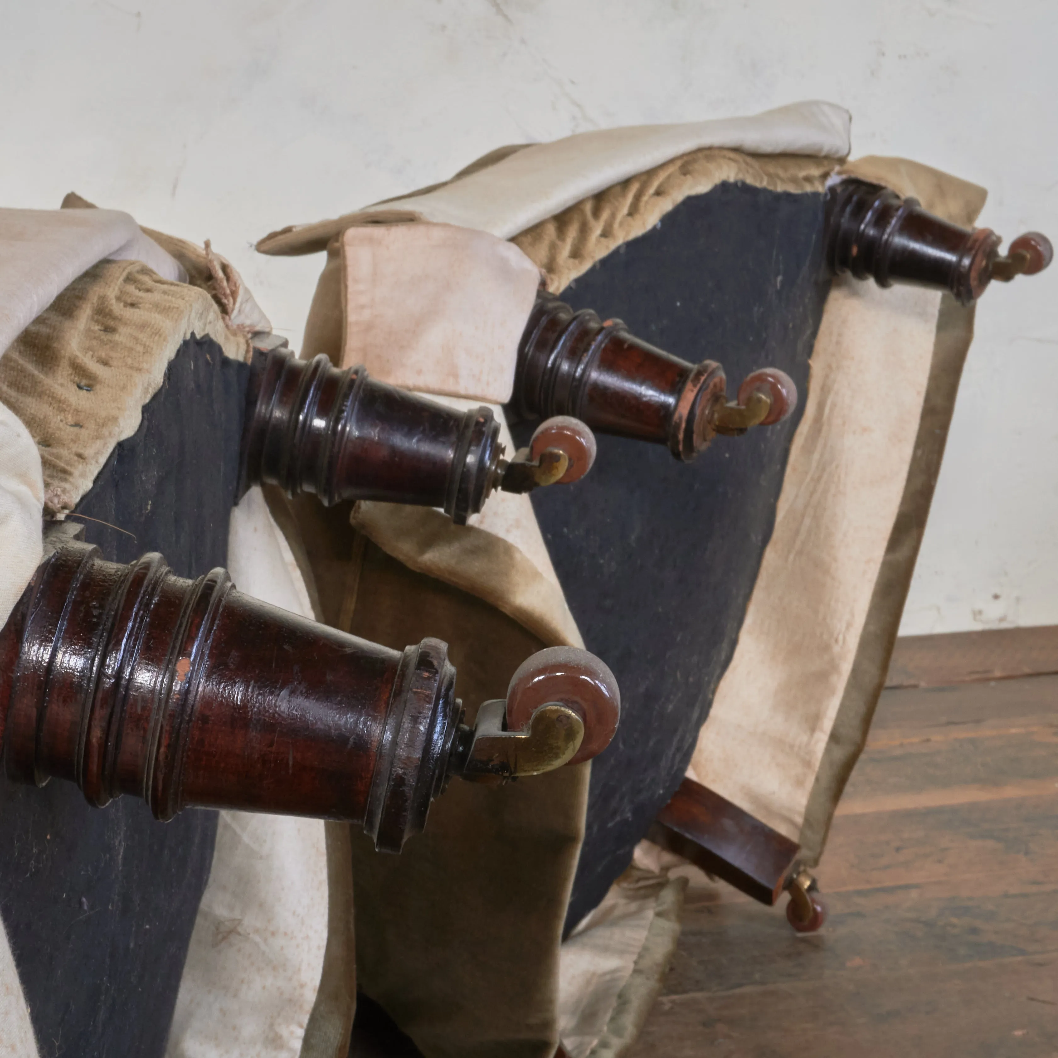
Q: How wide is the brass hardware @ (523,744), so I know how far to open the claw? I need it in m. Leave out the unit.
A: 0.025
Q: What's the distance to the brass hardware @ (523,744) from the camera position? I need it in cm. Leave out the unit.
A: 56.0
